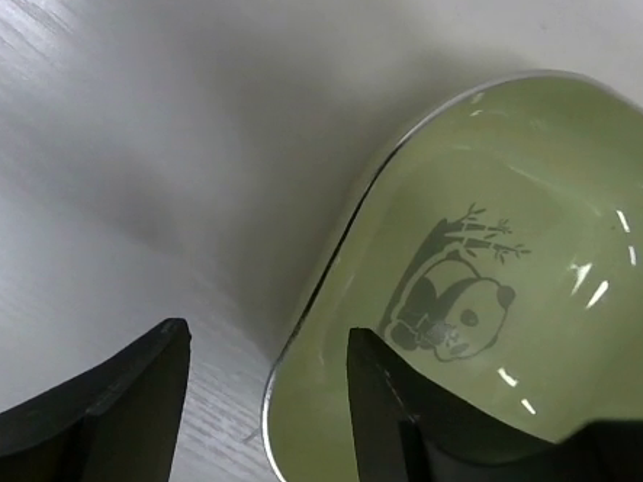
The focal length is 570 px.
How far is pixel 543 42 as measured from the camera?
175 millimetres

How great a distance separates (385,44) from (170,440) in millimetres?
117

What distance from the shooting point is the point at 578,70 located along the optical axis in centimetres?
18.2

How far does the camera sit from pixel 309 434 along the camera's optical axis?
0.184 metres

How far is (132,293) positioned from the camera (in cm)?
16.4

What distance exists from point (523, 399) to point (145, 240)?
0.152m

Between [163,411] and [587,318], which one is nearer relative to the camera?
[163,411]

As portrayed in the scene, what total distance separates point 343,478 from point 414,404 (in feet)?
0.362

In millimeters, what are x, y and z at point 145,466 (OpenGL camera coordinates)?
(-34, -44, -106)

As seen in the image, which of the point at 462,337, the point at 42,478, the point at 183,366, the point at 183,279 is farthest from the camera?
the point at 462,337

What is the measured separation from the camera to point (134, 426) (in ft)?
0.320

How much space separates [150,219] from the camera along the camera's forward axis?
158 millimetres

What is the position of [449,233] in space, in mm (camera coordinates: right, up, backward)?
(41, 2, -186)

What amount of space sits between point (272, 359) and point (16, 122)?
4.06 inches

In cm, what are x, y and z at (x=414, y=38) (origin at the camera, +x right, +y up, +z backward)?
(2.5, 5.6, -16.2)

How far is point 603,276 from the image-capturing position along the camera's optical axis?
205 mm

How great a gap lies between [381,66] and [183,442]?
0.447 ft

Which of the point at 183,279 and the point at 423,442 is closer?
the point at 423,442

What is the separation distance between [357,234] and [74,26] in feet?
0.308

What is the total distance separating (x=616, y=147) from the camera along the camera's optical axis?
0.165 metres

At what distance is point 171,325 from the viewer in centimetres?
13.7

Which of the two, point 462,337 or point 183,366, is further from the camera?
point 462,337

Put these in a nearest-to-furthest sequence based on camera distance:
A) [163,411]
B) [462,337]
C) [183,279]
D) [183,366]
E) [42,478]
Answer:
1. [42,478]
2. [163,411]
3. [183,366]
4. [183,279]
5. [462,337]
